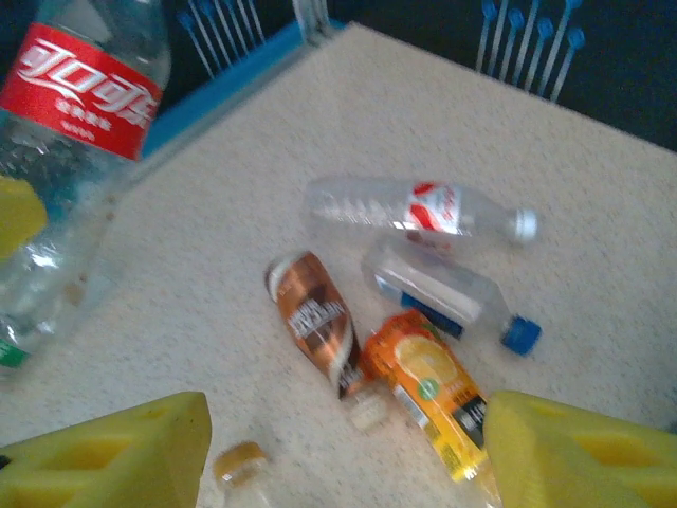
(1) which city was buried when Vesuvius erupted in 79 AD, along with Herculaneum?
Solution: Pompeii was buried in that eruption.
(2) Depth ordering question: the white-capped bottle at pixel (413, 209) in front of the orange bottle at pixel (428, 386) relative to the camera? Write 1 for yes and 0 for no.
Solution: 0
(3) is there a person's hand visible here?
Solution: No, there's no hand in view.
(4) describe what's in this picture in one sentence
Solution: Several plastic drink bottles lie on a speckled light surface, with yellow gripper fingers at the bottom edge and a dark background behind.
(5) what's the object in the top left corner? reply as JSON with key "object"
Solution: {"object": "clear plastic bottle with a red label"}
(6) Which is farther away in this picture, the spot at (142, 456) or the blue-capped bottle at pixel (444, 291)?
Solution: blue-capped bottle at pixel (444, 291)
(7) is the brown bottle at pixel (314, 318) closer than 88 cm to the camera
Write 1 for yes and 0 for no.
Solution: 1
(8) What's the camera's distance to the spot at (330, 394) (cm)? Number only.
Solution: 37.6
